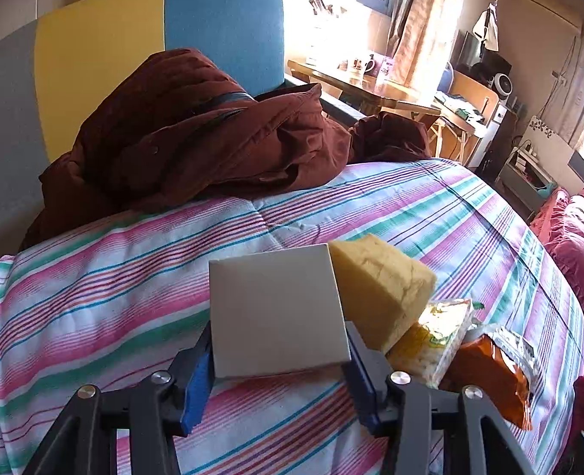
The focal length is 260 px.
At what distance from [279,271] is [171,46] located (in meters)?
0.738

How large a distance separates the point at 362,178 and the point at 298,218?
5.61 inches

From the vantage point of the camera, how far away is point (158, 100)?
8.92 inches

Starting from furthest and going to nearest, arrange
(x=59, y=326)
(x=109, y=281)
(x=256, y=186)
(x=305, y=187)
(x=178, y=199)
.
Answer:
(x=305, y=187) → (x=256, y=186) → (x=178, y=199) → (x=109, y=281) → (x=59, y=326)

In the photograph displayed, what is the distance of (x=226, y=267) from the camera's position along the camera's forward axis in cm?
10.5

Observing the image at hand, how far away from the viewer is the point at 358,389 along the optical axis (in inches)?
3.07

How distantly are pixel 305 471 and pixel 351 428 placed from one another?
0.148 ft

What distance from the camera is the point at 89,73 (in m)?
0.424

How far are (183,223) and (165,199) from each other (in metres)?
0.029

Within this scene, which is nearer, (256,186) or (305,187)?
(256,186)

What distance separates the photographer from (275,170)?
0.265 metres

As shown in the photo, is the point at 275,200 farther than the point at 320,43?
No

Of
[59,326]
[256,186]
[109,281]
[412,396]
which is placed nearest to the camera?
[412,396]

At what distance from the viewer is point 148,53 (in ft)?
1.604

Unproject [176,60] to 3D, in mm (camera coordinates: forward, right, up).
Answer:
(239, -133, 214)

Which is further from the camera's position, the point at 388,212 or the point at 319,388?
the point at 388,212

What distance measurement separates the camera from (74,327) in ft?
0.479

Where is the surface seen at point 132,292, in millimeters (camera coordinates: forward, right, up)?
(184, -131, -43)

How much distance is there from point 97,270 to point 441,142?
1.803 metres

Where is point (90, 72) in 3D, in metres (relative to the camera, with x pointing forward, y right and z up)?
(0.424, -0.503, 0.440)

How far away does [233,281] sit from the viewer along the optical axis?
102mm

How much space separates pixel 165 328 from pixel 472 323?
0.251 metres

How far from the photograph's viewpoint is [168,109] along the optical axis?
0.226m
